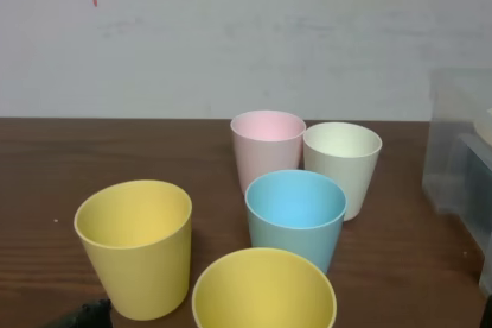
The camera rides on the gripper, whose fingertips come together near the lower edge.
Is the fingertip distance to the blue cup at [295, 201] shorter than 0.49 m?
yep
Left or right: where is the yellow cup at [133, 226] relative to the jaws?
left
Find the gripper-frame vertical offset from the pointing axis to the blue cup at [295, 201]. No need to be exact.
0.09 m down
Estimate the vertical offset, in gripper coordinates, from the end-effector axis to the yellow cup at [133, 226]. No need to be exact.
0.09 m down
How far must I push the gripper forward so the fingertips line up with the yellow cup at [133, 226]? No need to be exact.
about 0.18 m
